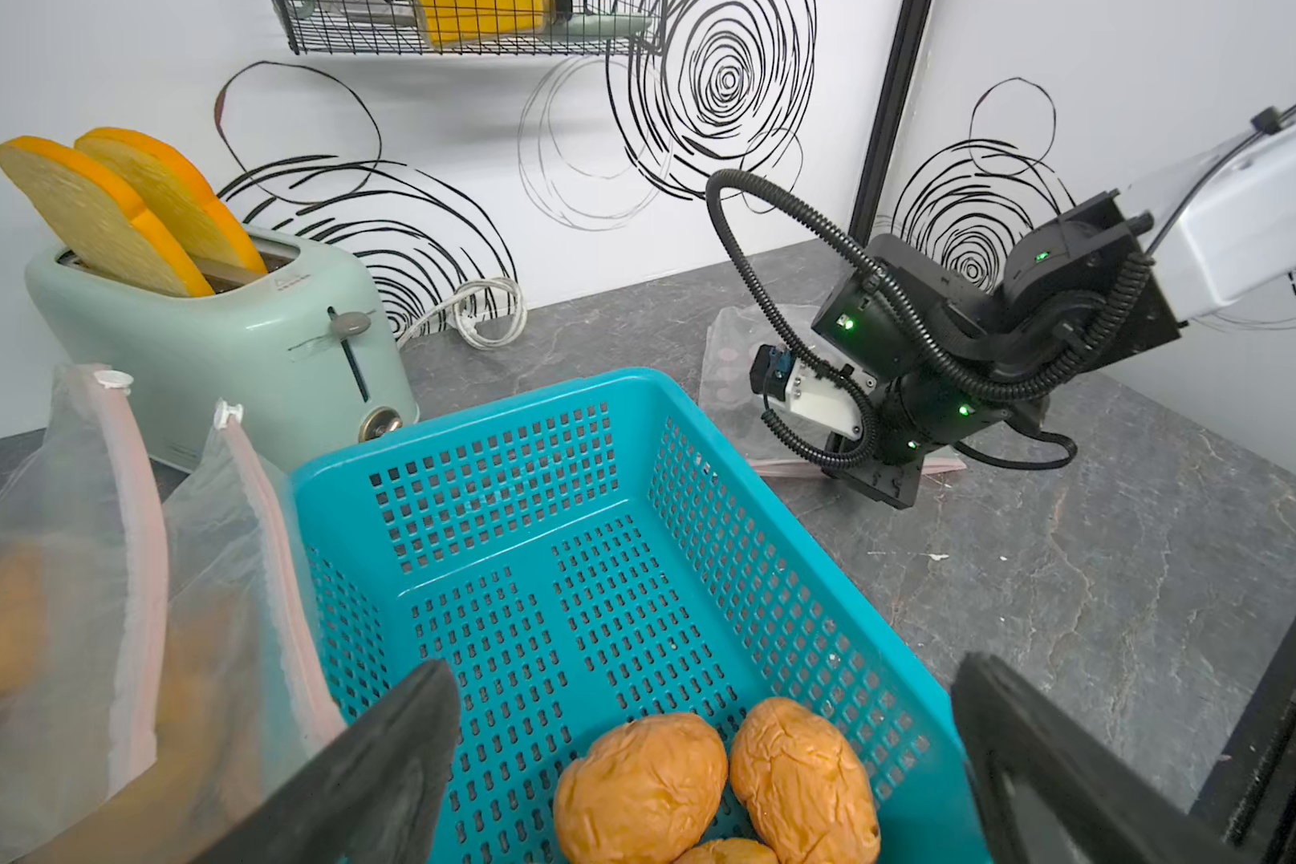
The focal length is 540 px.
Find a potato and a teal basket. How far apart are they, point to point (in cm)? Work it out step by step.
Potato: at (798, 775), depth ≈ 25.9 cm
Teal basket: at (558, 541), depth ≈ 42.2 cm
Difference across the image ≈ 17.0 cm
Depth difference = 42.2 - 25.9 = 16.3 cm
Straight-line distance = √(difference across the image² + depth difference²) = √(17.0² + 16.3²) = 23.6 cm
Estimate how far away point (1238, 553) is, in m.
0.47
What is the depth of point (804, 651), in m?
0.31
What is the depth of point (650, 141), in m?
0.69
